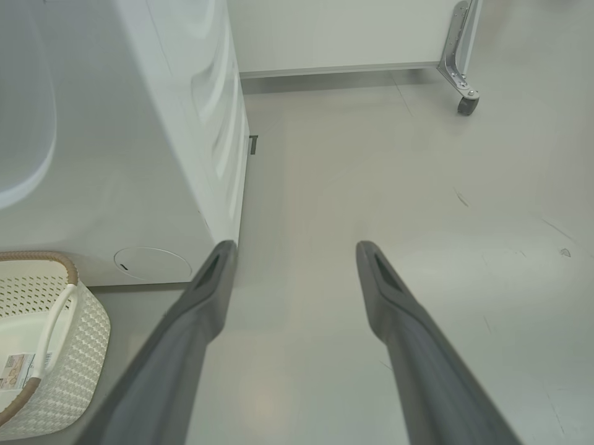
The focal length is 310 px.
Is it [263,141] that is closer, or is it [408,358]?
[408,358]

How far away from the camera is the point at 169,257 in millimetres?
463

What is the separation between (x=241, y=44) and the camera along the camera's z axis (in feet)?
2.882

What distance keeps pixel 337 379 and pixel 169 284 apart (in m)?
0.348

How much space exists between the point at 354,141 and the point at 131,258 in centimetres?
63.9

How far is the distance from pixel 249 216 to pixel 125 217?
318mm

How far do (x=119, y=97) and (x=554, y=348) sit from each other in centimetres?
68.2

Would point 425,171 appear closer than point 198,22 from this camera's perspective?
No

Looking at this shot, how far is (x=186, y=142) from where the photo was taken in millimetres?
354

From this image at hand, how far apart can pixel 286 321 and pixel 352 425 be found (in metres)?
0.186

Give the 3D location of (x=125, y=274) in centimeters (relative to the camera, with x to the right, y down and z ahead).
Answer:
(-29.1, 8.8, 49.4)

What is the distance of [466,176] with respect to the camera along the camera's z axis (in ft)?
2.432

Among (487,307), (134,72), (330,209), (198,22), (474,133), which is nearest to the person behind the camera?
(134,72)

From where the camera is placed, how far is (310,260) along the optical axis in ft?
1.958

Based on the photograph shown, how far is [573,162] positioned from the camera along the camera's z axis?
2.499 feet

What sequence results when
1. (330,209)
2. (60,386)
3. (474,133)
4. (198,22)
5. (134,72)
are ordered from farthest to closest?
(474,133), (330,209), (198,22), (60,386), (134,72)

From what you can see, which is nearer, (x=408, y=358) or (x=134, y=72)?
(x=408, y=358)

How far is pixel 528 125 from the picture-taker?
0.872 m

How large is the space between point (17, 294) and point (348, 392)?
0.565m

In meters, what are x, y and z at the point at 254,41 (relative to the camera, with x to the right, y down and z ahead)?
(-0.119, -0.512, 0.878)

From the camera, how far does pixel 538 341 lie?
47.4cm

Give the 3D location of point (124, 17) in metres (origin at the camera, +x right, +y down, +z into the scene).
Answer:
(-0.132, -0.158, 0.232)

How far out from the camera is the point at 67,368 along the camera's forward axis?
35.5 centimetres
